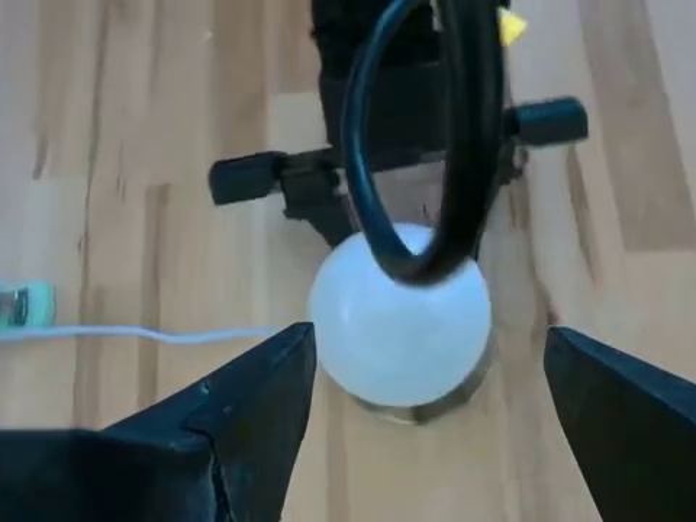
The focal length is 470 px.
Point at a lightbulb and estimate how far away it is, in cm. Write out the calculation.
Pixel: (402, 334)
Edge pixels: (309, 305), (485, 347)
Apparent size = √((485 − 309)² + (347 − 305)²) = 181 px
Actual size ≈ 5.8 cm
Distance from the camera = focal length × actual size / apparent size = 470 × 5.8 / 181 = 15.1 cm
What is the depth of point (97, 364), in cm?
30.3
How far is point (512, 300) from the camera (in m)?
0.284
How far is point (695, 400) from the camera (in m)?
0.068
